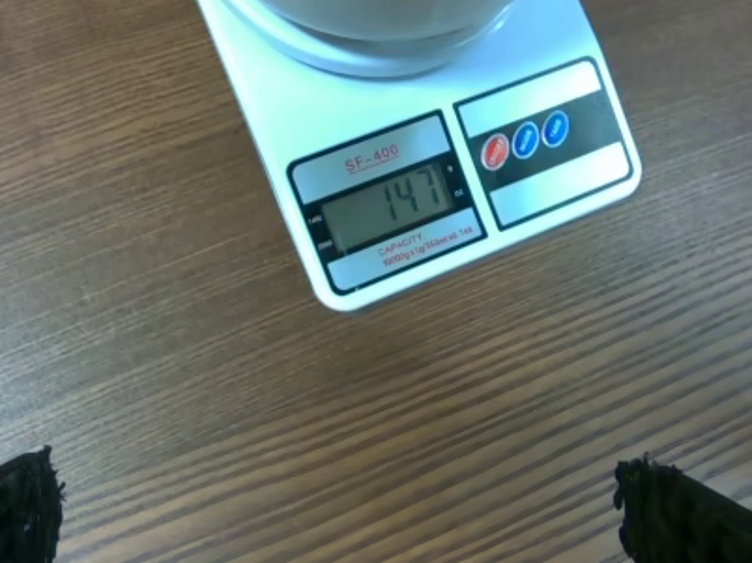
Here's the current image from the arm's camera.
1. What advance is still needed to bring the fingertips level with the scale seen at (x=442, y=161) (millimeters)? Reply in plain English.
Looking down the gripper's axis, the fingertips are behind the scale seen at (x=442, y=161) by 169 millimeters.
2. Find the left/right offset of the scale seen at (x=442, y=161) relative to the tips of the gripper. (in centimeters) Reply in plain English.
For the fingers to line up with the scale seen at (x=442, y=161), the hand should shift 3.5 centimeters right.
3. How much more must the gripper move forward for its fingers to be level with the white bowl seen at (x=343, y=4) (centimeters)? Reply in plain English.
Counting only the direction the gripper points, the white bowl seen at (x=343, y=4) is ahead of the jaw tips by 12.1 centimeters.
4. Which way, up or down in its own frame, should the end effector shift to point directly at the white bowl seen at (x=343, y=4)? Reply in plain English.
To aim directly at the white bowl seen at (x=343, y=4), the end effector must shift, in its own frame, up.
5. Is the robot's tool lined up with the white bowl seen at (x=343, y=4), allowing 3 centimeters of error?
no
